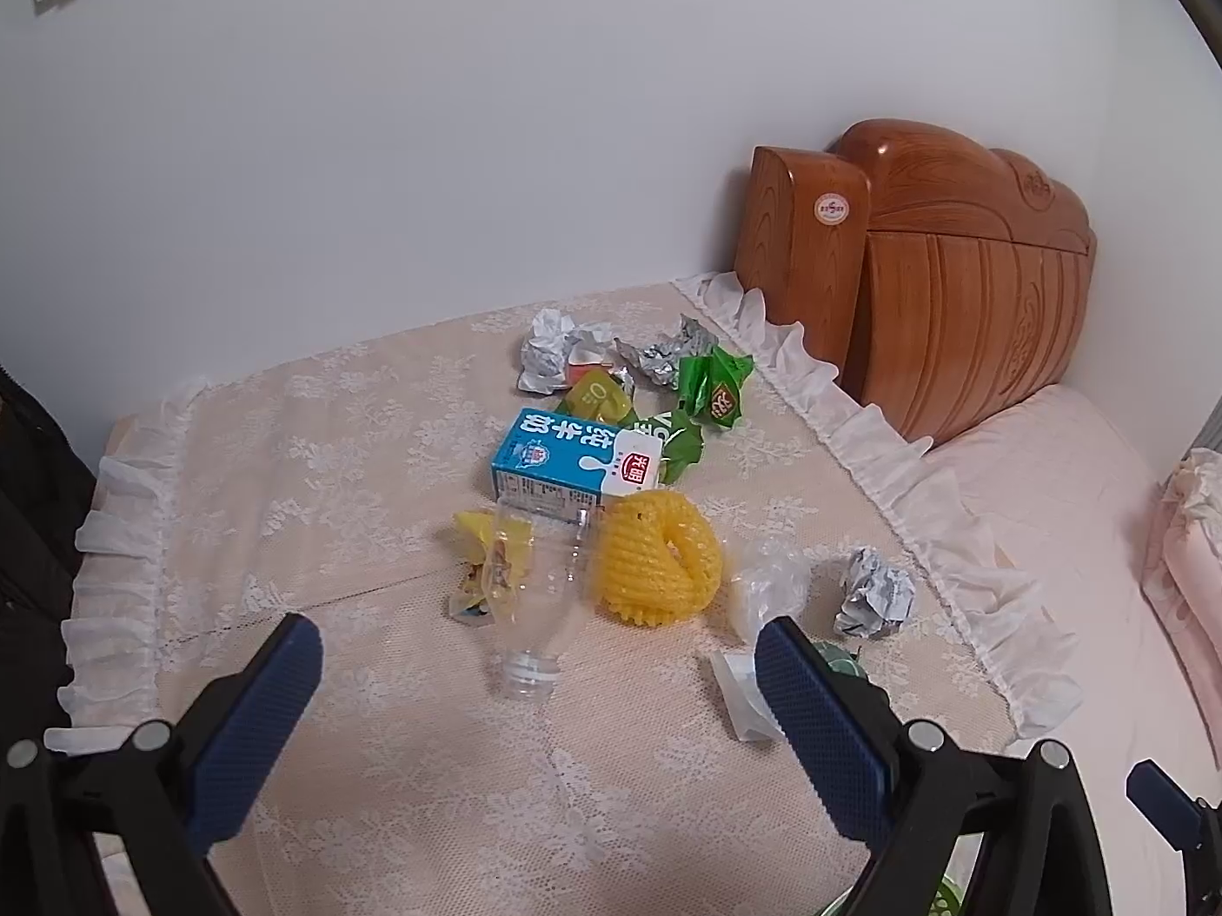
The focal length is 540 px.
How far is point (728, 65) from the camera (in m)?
0.414
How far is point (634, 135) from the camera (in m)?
0.456
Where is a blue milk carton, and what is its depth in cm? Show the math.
Pixel: (554, 465)
Opposite edges: (564, 518), (586, 421)
Apparent size = √((586 - 564)² + (518 - 421)²) = 99 px
Physical size ≈ 7.1 cm
Distance from the camera = focal length · physical size / apparent size = 540 · 7.1 / 99 = 38.7 cm
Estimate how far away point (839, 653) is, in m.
0.266
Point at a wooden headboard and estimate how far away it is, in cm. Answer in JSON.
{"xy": [931, 264], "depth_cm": 54.9}
